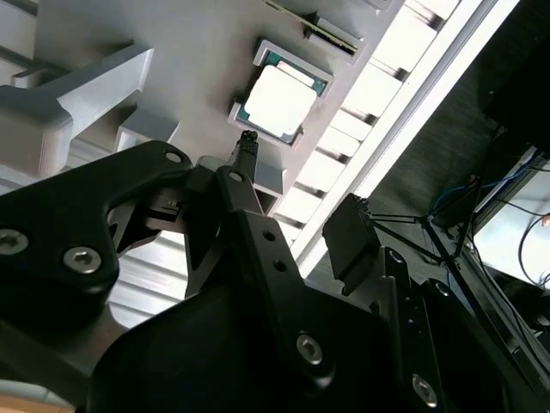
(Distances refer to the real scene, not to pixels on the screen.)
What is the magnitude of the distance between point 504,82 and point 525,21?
0.169 m

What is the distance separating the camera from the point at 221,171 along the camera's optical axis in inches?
4.42

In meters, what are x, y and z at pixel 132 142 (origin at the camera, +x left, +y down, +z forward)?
(0.109, -0.048, 0.263)

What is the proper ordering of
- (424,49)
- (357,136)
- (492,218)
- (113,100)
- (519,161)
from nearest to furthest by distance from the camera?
(113,100), (424,49), (357,136), (519,161), (492,218)

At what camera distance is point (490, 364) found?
0.086 meters

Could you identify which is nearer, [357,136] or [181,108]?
[181,108]

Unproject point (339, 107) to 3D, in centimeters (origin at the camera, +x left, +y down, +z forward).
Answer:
(-5.1, -7.6, 26.5)

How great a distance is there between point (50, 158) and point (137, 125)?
0.372ft

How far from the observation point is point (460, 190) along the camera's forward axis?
1.258m

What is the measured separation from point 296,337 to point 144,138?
0.687 feet

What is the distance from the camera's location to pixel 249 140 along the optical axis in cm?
14.6

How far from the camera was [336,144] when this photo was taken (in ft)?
0.950

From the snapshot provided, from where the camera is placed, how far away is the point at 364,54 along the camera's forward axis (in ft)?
0.794

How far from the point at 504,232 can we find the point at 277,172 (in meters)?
1.281

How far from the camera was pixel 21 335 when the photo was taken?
0.184 feet

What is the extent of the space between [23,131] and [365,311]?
0.450 ft

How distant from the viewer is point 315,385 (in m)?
0.058

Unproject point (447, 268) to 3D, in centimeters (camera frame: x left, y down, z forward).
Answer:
(-53.1, 19.5, 103.5)

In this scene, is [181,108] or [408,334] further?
[181,108]

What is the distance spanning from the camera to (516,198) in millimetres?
1153

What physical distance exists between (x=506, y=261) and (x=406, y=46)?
4.581 ft

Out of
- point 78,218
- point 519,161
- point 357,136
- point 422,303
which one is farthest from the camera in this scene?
point 519,161

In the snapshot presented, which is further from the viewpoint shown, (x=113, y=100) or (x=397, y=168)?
(x=397, y=168)
